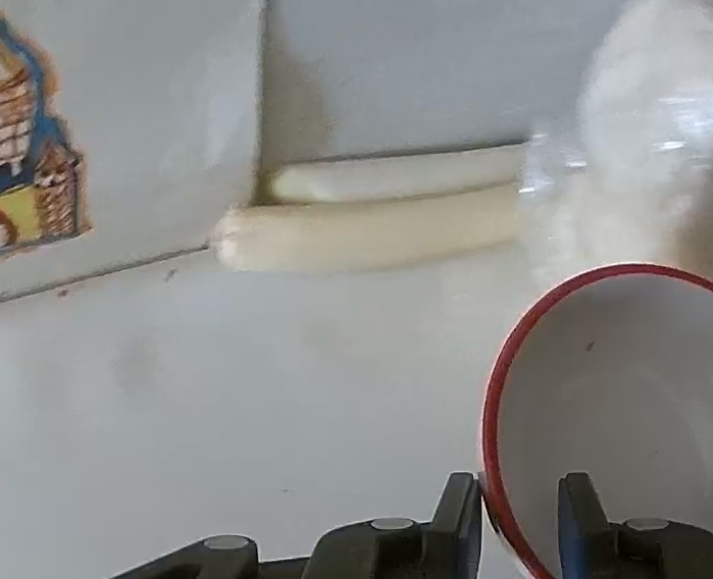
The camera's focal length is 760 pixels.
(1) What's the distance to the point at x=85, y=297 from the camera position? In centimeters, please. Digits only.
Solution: 26.9
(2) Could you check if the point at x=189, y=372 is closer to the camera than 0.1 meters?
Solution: no
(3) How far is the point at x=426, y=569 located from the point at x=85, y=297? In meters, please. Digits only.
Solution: 0.205
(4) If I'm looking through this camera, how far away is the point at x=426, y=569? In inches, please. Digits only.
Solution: 3.9
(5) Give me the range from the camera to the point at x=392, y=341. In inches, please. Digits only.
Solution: 10.7
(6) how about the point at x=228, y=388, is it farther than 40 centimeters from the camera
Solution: no
